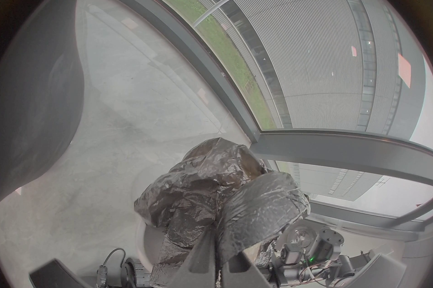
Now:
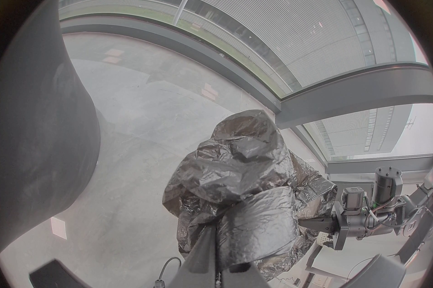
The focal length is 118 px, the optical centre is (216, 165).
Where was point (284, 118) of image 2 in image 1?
[259, 149]
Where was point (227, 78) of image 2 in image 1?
[219, 97]
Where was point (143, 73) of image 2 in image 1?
[142, 66]
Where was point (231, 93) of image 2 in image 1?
[216, 113]
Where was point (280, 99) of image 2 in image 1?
[261, 131]
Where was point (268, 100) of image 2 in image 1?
[248, 129]
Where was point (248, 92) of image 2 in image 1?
[234, 116]
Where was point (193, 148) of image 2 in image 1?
[163, 155]
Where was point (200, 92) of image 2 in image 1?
[188, 103]
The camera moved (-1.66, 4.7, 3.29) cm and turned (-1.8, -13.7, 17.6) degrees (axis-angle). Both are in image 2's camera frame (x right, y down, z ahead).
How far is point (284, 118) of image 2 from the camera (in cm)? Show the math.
Same point in image 1: (259, 149)
Lens distortion: too large to triangulate
Depth by eye ≈ 54.8 cm
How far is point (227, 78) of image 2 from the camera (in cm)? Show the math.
Same point in image 1: (219, 97)
Lens distortion: too large to triangulate
Depth by eye ≈ 42.9 cm
